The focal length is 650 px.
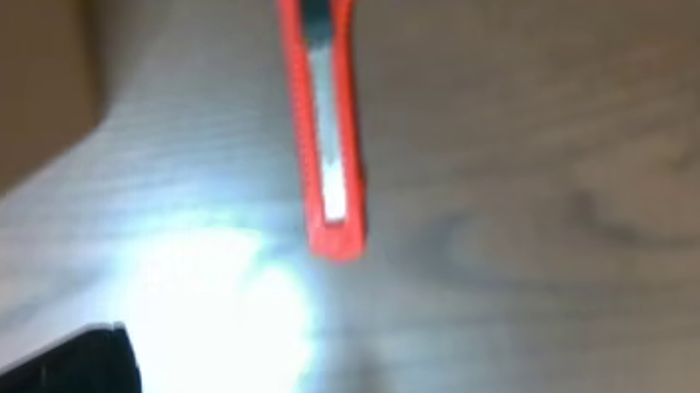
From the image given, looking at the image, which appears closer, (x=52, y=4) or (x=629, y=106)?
(x=52, y=4)

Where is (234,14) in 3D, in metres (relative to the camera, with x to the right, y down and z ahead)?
(-0.046, -0.074, 0.266)

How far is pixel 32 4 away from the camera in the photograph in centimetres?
22.9

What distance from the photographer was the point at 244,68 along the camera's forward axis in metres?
0.27

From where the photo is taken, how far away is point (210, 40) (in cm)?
26.9

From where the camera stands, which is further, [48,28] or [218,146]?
[218,146]

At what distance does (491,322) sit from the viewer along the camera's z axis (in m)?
0.32

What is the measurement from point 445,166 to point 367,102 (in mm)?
45

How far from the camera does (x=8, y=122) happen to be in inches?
8.29

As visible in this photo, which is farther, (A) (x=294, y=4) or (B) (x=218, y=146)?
(B) (x=218, y=146)

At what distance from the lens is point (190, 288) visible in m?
0.30

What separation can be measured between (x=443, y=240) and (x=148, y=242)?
129 mm

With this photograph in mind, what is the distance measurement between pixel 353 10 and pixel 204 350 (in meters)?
0.17

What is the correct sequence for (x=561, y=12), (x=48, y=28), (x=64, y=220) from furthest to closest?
(x=64, y=220)
(x=561, y=12)
(x=48, y=28)

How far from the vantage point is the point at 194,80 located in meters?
0.28

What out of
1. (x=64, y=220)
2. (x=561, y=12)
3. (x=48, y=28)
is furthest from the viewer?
(x=64, y=220)

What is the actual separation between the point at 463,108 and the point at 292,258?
10.2cm

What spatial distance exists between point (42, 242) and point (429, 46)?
18.3cm

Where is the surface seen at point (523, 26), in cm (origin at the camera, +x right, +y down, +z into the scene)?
(7.6, -7.4, 26.9)

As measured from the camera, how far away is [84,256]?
0.30 m

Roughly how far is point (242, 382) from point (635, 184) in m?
0.21

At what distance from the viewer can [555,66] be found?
27.5cm

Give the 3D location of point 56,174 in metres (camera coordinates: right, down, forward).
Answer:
(-0.119, -0.010, 0.287)
